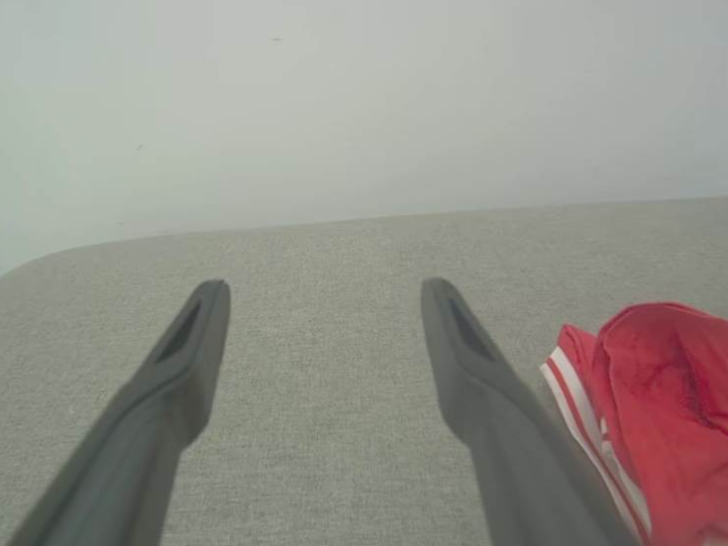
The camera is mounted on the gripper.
Next: the point at (482, 172) or the point at (224, 465), which is closer to the camera? -> point at (224, 465)
What distance is the point at (41, 449) from the camera at (millimetres)? Leave out the unit. -> 258
What's the range from the camera to the point at (636, 350) (millimetres)? Leave out the unit. -> 217
How much more distant than the point at (357, 480) is the point at (362, 189) (millimetres)? Leave out the unit. -> 454
What distance is the point at (604, 300) from the camera at (millimetres)? Leave out the unit. -> 330
distance the point at (357, 480) and the point at (604, 300)
Use millimetres. Leave out the unit. -> 207
